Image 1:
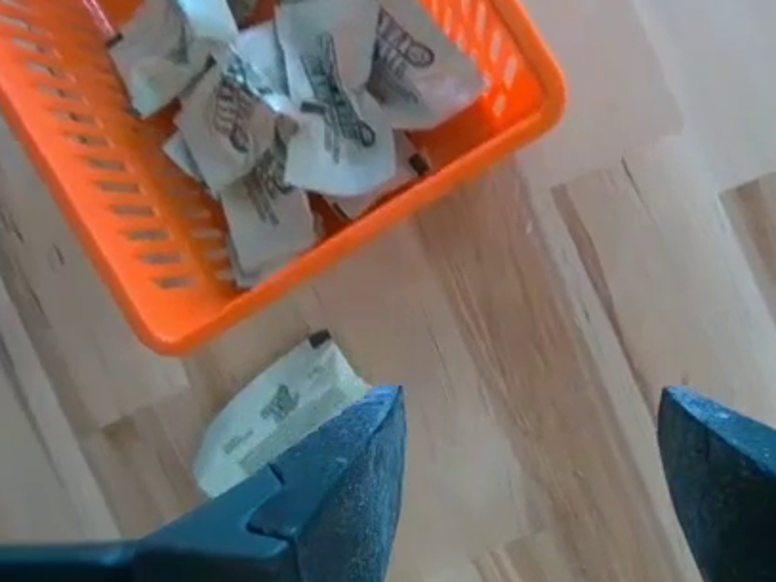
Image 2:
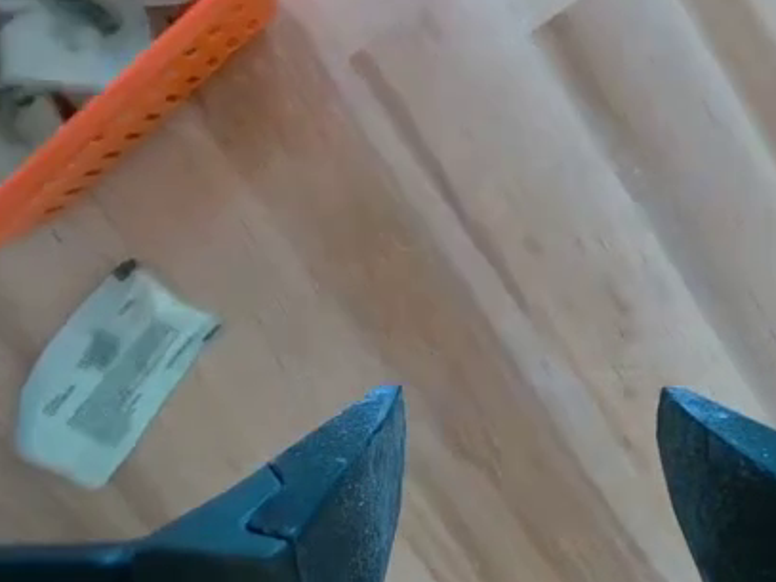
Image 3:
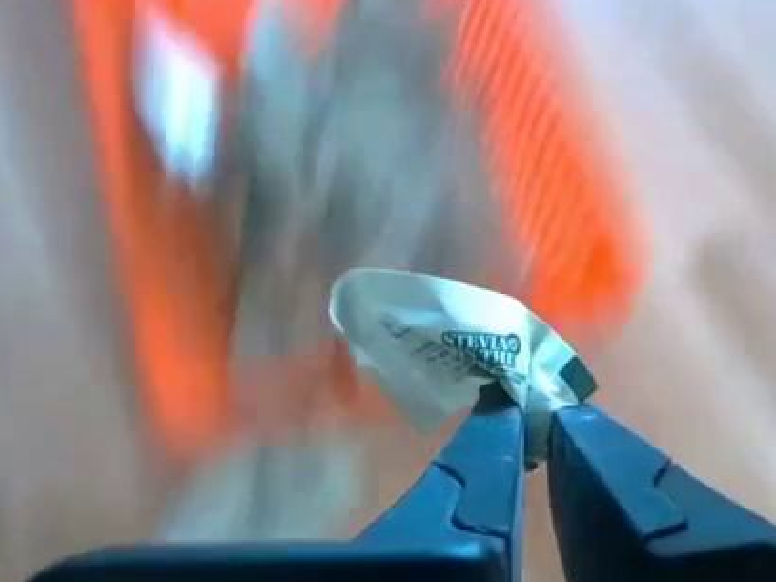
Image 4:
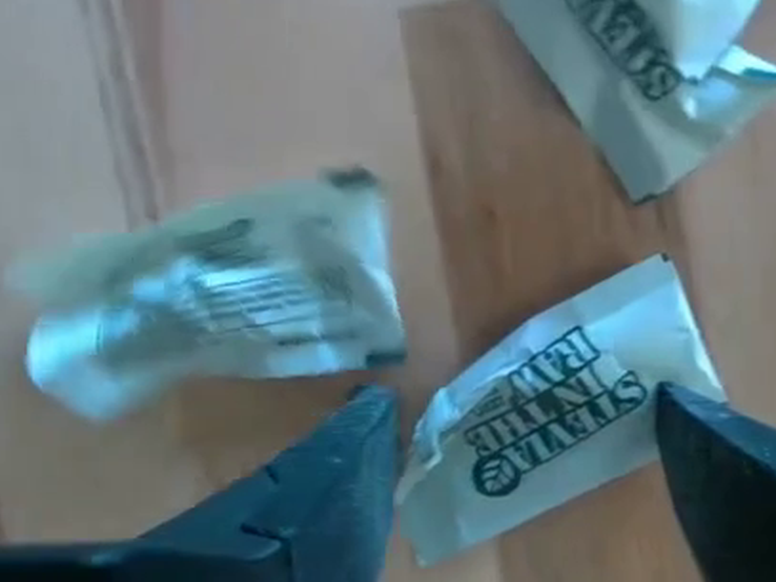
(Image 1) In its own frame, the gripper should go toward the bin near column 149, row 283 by 9.0 centimetres to the left and 0.8 centimetres up.
